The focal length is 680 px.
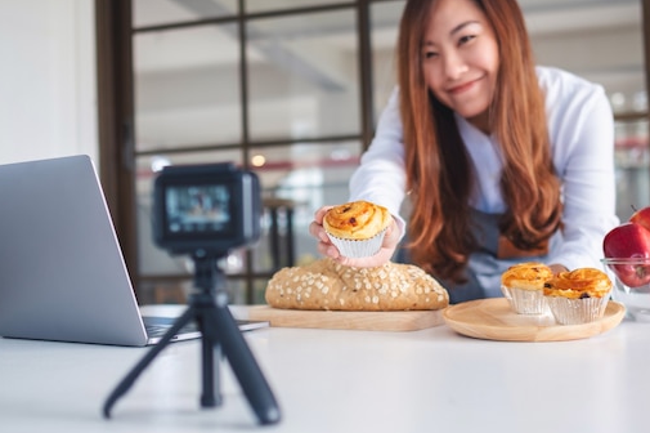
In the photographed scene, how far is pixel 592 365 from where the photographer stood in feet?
2.23

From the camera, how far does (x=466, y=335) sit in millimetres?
917

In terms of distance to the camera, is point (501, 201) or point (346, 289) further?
point (501, 201)

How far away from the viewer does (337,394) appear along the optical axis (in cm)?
58

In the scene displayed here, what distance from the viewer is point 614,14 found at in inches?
108

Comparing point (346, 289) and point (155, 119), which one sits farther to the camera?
point (155, 119)

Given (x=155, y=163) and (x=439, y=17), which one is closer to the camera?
(x=439, y=17)

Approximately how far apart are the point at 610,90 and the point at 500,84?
1.35 m

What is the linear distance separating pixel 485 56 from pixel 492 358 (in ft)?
3.41

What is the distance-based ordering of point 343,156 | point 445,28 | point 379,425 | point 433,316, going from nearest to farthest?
1. point 379,425
2. point 433,316
3. point 445,28
4. point 343,156

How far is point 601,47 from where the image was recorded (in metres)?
2.76

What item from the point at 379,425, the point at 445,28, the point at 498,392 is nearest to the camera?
the point at 379,425

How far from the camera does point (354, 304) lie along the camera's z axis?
1095 millimetres

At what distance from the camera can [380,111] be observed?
9.92 feet

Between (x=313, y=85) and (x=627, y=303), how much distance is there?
7.68 feet

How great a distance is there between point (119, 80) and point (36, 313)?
2.62 m

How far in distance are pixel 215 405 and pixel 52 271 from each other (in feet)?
1.29

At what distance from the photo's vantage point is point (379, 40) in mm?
3045

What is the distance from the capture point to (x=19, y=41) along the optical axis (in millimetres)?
2570

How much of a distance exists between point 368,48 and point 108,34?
1.24 meters

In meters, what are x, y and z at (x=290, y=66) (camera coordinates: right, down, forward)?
(-0.16, -0.71, 3.25)

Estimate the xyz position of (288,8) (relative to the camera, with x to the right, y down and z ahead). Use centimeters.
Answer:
(-17, -98, 322)

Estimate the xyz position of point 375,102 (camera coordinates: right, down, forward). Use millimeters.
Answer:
(225, -509, 3026)
